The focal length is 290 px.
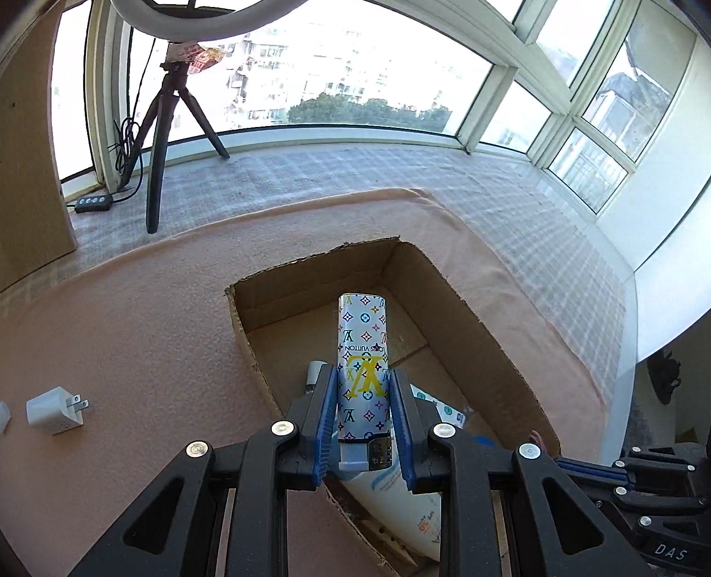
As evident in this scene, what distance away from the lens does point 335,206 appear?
0.37m

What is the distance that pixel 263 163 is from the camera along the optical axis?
16.03 inches

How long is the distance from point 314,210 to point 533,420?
1.105 ft

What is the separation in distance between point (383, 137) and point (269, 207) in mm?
382

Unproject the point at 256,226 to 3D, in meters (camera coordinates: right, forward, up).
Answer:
(-0.114, 0.309, 0.071)

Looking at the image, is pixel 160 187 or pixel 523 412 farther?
pixel 160 187

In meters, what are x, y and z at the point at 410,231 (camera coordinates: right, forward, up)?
(0.075, 0.386, 0.079)

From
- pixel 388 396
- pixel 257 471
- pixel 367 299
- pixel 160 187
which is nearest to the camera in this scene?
pixel 257 471

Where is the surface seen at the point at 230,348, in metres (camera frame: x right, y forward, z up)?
(-0.104, 0.217, -0.049)

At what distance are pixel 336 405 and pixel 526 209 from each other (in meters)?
0.75

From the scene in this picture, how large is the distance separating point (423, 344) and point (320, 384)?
7.09 inches

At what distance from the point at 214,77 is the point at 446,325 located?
19.13 inches

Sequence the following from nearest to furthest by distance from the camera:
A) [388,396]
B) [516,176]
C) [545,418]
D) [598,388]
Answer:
[388,396], [545,418], [598,388], [516,176]

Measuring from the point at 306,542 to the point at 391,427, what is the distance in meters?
0.13

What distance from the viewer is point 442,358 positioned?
0.26 meters

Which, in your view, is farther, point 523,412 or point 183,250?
point 183,250

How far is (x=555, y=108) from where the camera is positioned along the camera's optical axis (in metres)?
0.85

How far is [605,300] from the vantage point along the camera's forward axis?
512 millimetres

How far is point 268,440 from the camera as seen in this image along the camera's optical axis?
0.237ft

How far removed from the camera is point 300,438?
3.00 inches

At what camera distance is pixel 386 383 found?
0.12 m

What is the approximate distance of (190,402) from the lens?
178mm

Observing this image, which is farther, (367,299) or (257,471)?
(367,299)
